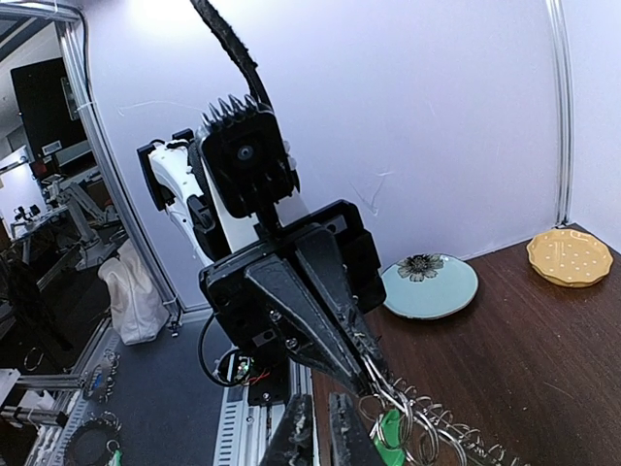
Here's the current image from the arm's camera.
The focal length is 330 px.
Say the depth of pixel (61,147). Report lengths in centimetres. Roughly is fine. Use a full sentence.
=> The estimated depth of pixel (61,147) from the camera is 58 centimetres.
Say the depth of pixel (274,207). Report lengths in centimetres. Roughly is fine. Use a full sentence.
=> The estimated depth of pixel (274,207) from the camera is 17 centimetres.
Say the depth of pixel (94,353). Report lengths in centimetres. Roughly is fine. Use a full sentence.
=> The estimated depth of pixel (94,353) from the camera is 66 centimetres.
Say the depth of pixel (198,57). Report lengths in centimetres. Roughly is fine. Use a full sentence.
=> The estimated depth of pixel (198,57) from the camera is 52 centimetres.
